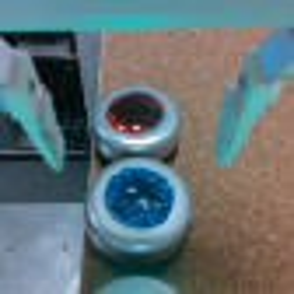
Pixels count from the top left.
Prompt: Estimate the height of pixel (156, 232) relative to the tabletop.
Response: ~37 mm.

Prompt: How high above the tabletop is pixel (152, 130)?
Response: ~39 mm.

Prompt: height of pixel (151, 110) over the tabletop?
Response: ~41 mm.

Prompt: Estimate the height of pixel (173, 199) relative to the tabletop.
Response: ~39 mm.

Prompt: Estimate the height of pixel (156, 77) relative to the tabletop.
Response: ~0 mm.

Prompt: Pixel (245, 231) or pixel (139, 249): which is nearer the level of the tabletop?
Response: Pixel (245, 231).

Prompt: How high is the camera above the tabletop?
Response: ~235 mm.

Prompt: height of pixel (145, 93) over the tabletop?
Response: ~40 mm.

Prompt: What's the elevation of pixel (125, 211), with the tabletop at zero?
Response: ~43 mm.

